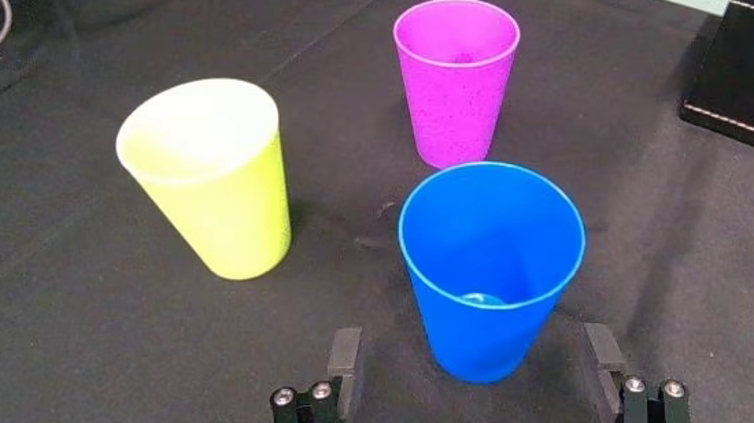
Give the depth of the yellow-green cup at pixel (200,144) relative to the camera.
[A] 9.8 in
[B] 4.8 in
A
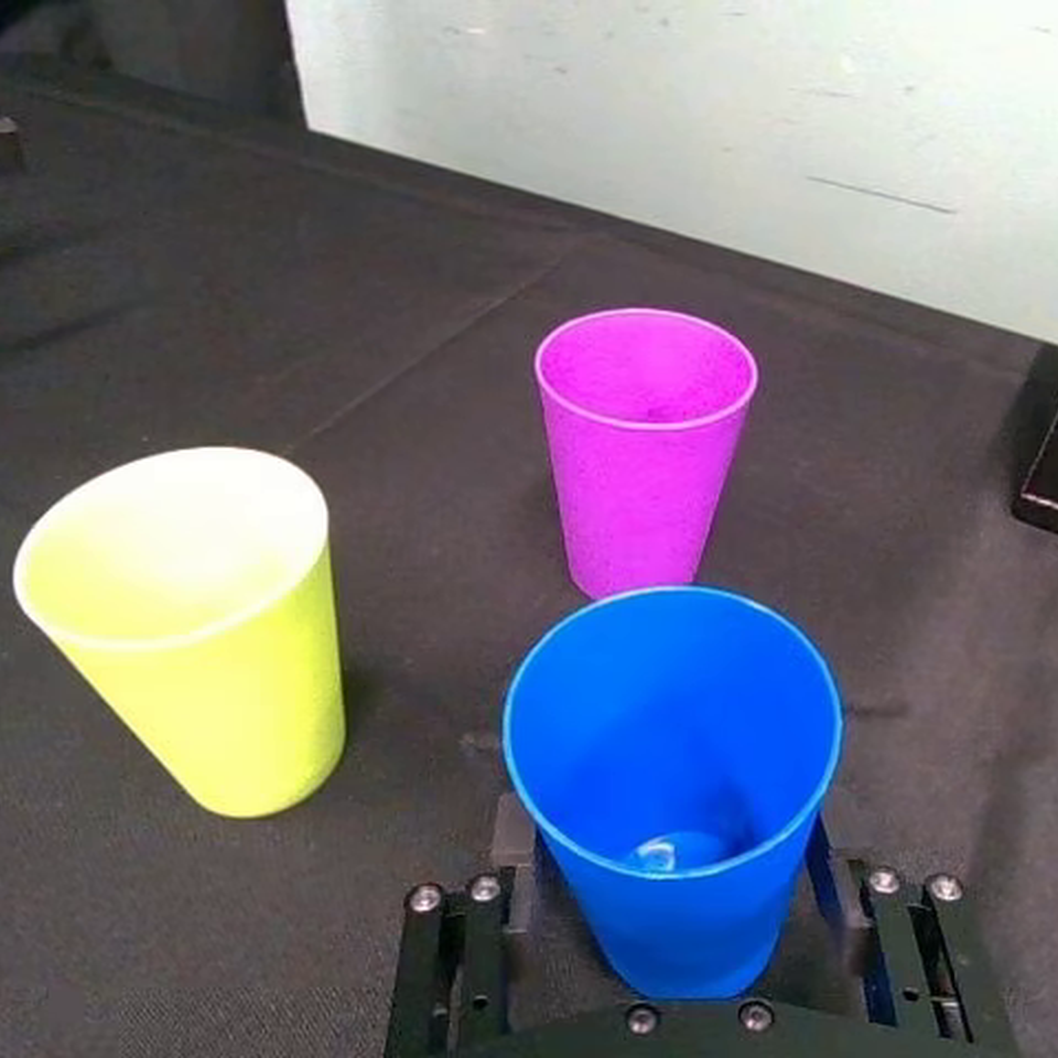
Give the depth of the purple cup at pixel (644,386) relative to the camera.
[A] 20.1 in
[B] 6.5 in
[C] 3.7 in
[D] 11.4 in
D
